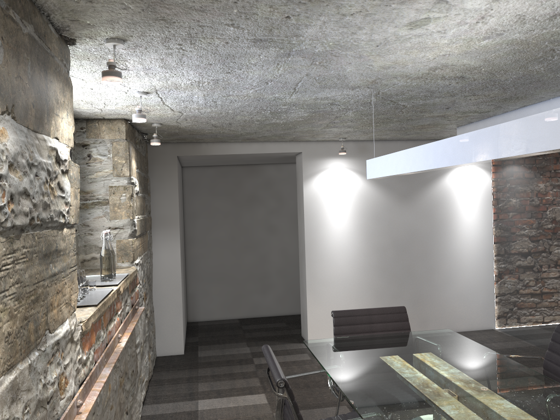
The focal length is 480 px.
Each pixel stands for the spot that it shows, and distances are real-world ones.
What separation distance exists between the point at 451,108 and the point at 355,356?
1.99 meters

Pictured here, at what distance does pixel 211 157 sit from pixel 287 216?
1663 millimetres

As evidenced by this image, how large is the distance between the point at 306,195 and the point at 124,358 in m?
2.72

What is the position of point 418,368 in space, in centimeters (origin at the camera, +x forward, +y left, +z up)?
(227, -65, -74)

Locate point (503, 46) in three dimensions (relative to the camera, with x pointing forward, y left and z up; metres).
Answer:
(2.09, -0.97, 0.71)

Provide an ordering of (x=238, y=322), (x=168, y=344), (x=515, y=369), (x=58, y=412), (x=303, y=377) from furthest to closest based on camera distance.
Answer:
(x=238, y=322)
(x=168, y=344)
(x=303, y=377)
(x=515, y=369)
(x=58, y=412)

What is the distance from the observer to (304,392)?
383 centimetres

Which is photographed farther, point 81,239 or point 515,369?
point 81,239

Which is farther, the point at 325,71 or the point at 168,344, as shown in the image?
the point at 168,344

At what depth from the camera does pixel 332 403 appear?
11.9 feet

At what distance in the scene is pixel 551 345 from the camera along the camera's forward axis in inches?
97.9

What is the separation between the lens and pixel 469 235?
5.44 m

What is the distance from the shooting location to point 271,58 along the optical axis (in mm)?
2163

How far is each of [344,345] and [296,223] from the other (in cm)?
387

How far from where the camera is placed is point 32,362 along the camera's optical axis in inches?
53.2

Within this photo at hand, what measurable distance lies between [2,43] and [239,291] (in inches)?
211

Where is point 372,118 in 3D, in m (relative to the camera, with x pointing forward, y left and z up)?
(3.85, -0.73, 0.72)

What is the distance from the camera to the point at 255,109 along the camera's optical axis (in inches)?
130

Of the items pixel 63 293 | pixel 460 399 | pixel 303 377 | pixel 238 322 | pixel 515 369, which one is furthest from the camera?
pixel 238 322

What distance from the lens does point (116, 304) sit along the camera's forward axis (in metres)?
2.69

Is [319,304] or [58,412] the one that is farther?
[319,304]

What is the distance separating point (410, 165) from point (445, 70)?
59 centimetres

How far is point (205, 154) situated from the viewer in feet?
16.2
